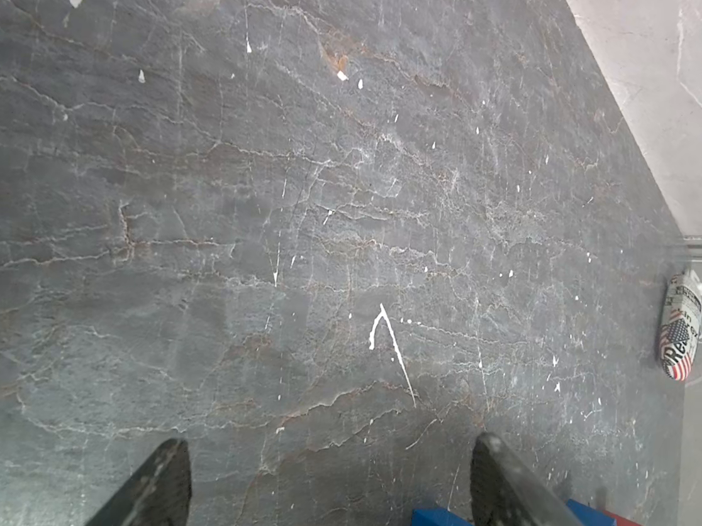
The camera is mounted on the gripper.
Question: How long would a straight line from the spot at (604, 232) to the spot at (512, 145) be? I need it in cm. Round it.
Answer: The estimated distance from the spot at (512, 145) to the spot at (604, 232) is 22 centimeters.

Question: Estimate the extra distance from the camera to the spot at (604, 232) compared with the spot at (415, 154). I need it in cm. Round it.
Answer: Taking the spot at (415, 154) as the reference, the spot at (604, 232) is farther away by 23 centimeters.

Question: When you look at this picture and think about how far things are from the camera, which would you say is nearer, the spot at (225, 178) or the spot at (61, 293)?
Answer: The nearer to the camera, of the spot at (225, 178) and the spot at (61, 293), is the spot at (61, 293).

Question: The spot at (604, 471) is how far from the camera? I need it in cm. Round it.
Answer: Seen from the camera, the spot at (604, 471) lies at a depth of 50 centimeters.

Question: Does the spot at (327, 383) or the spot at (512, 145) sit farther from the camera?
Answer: In terms of distance to the camera, between the spot at (327, 383) and the spot at (512, 145) the larger belongs to the spot at (512, 145).

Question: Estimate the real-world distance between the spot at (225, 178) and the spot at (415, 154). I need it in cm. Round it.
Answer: In the real scene, the spot at (225, 178) and the spot at (415, 154) are separated by 14 centimeters, point to point.

